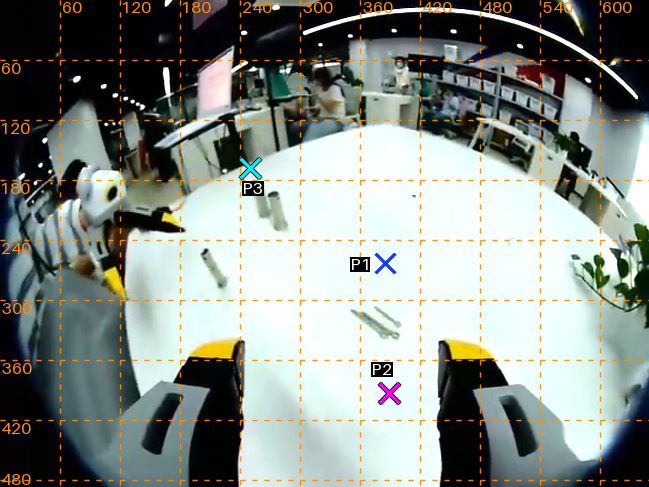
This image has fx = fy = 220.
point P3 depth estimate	57.1 centimeters
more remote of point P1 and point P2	point P1
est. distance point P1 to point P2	17.1 centimeters
